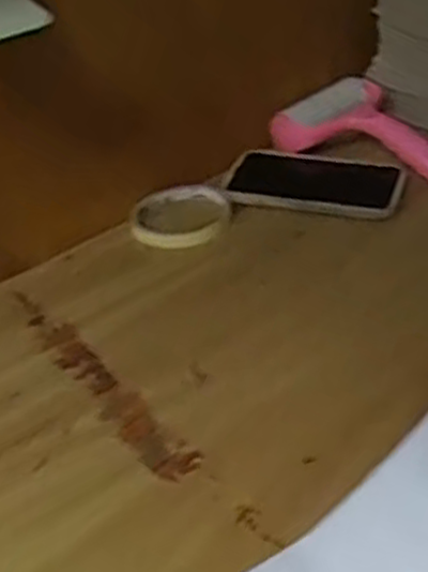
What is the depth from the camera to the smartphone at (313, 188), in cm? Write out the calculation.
Edge pixels: (226, 175), (402, 195)
Real size across the line of sight ≈ 16.2 cm
Size in the image = sqrt((402 - 226)^2 + (195 - 175)^2) = 177 px
Focal length ≈ 820 px
Distance = focal length * real size / size in the image = 820 * 16.2 / 177 = 75.1 cm
